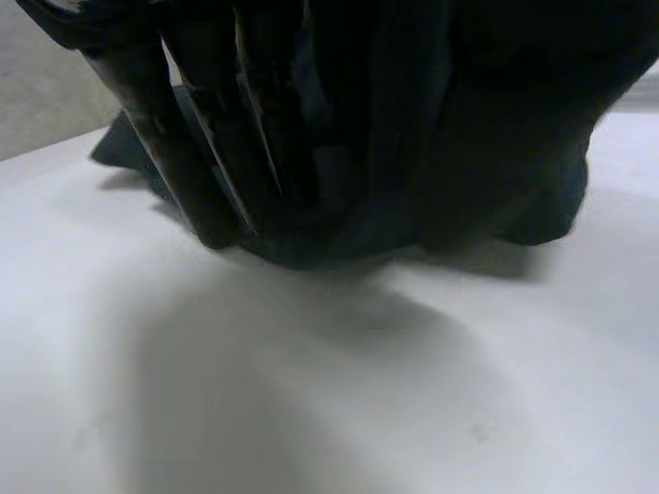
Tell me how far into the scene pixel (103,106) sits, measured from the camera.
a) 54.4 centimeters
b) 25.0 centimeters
a
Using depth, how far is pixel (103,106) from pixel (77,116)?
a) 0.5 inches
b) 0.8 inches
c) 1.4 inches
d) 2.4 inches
c
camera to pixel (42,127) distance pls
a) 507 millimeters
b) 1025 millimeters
a
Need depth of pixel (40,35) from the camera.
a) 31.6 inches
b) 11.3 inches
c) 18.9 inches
c
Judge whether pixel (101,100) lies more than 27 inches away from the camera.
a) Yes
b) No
b
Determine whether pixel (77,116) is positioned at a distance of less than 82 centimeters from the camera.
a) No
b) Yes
b
